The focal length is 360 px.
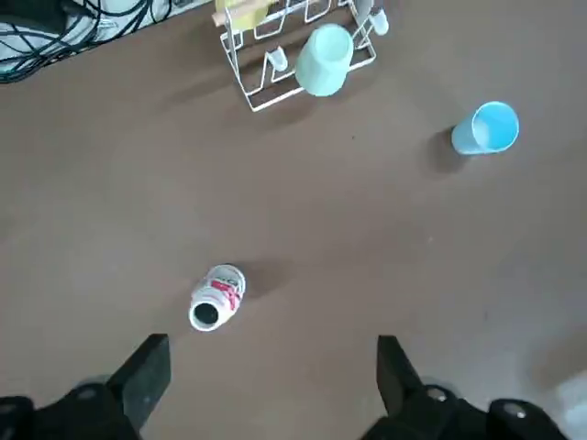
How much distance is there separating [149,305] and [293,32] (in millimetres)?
514

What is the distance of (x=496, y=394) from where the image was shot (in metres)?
0.640

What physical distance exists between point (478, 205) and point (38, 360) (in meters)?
0.785

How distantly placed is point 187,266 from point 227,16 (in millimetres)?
372

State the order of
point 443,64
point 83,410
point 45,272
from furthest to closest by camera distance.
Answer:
point 443,64, point 45,272, point 83,410

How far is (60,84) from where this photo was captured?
565mm

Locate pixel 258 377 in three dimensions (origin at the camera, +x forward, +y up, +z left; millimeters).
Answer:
(603, -259, 63)

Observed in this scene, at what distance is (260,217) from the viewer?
0.597 m

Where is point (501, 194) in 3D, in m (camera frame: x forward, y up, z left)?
(0.632, 0.054, -0.369)

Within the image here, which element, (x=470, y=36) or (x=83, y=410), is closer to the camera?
(x=83, y=410)

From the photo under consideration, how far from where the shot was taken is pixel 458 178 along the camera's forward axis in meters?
0.625

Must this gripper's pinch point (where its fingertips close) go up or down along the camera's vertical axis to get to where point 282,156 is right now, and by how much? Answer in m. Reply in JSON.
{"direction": "up", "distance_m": 0.166}

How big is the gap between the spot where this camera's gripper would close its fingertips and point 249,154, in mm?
473

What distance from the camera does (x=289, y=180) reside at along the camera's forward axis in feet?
1.968

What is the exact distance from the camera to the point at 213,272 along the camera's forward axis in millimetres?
561

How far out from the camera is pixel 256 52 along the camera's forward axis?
23.23 inches

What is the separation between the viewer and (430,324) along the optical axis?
0.627 metres

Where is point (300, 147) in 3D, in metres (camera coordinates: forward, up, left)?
(0.600, 0.131, -0.009)

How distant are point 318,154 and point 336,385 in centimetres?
39.9

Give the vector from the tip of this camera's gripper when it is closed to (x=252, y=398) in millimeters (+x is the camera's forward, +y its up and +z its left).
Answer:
(447, -245, 64)

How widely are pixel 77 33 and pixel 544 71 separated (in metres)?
0.796

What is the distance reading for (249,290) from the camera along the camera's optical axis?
0.598 metres

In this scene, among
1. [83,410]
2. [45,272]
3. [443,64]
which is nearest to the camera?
[83,410]

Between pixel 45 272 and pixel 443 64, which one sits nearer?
pixel 45 272

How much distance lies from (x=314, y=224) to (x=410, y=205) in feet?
0.564

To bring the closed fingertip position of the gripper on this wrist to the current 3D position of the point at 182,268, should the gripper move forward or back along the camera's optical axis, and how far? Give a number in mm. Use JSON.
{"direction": "forward", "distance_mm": 432}

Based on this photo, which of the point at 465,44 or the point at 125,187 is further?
the point at 465,44
